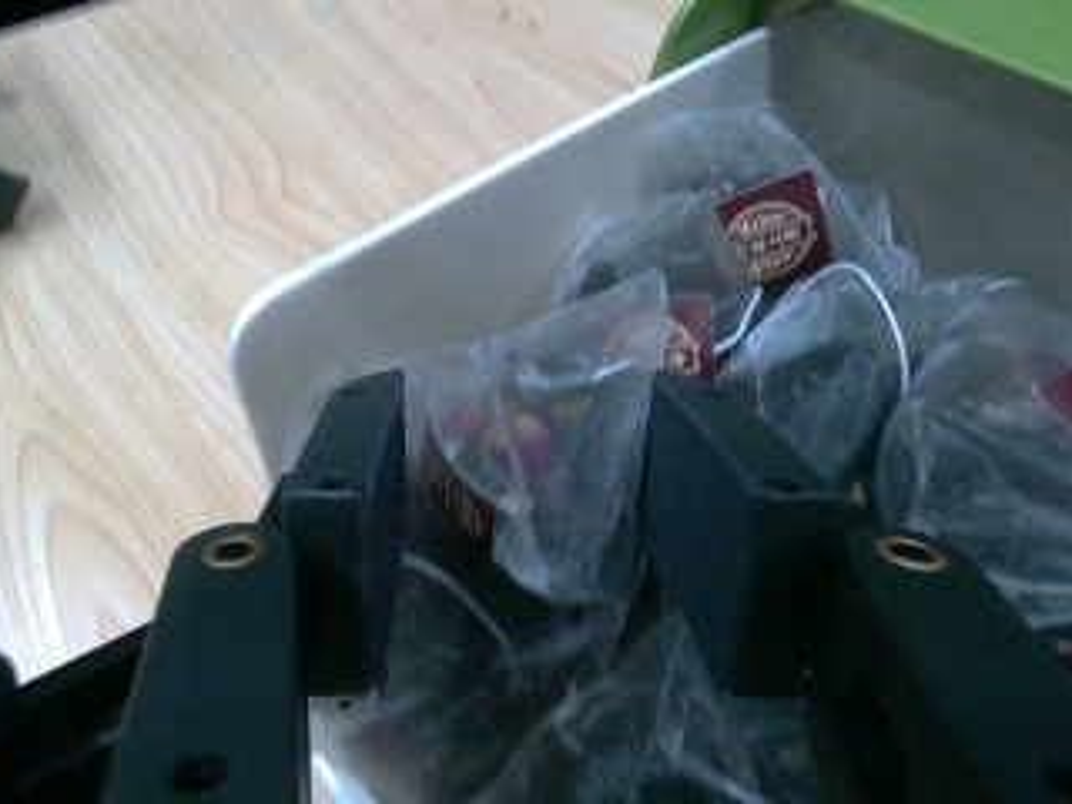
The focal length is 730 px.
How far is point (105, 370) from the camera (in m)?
0.235
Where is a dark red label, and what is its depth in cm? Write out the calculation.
Position in the image: (772, 216)
Edges: (736, 245), (822, 216)
Size in pixels = √((822 - 736)² + (245 - 216)²) = 91 px
Actual size ≈ 1.5 cm
Depth = focal length · actual size / size in pixels = 730 · 1.5 / 91 = 12.0 cm
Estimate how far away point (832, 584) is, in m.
0.067
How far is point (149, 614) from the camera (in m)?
0.187
